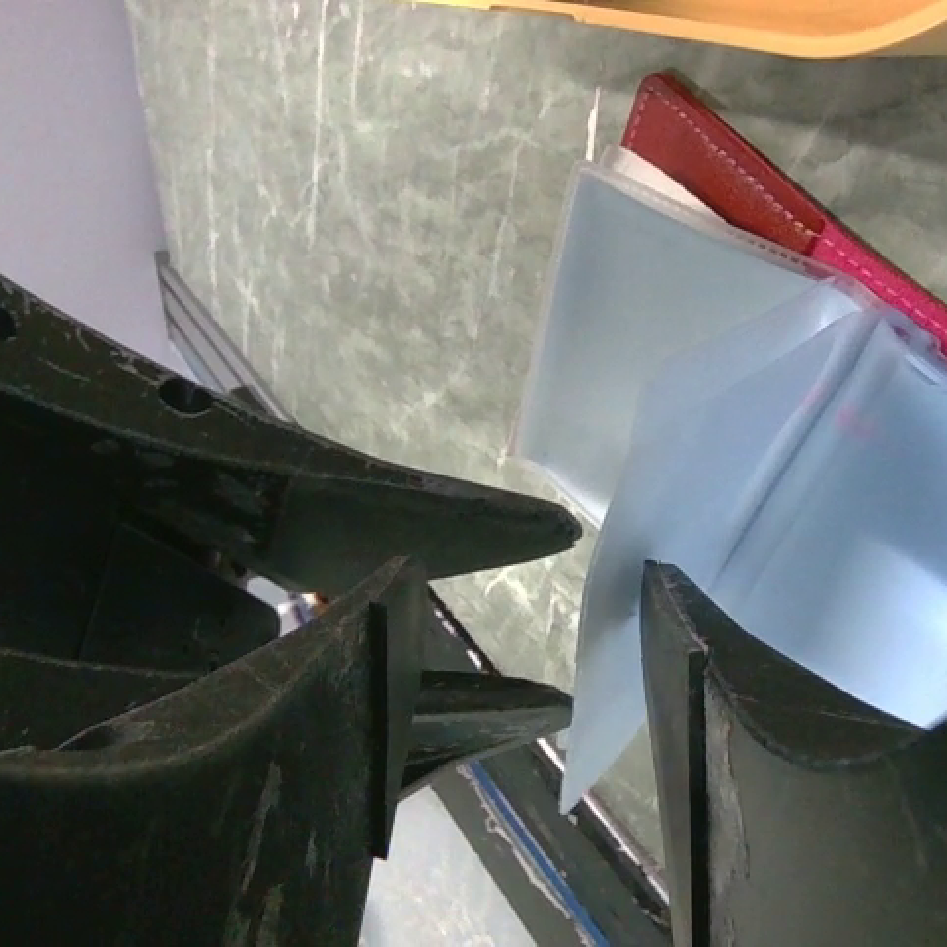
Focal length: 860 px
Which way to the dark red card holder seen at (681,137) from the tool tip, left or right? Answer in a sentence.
It's right for the dark red card holder.

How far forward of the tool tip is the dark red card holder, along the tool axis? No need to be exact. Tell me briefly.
0.09 meters more.

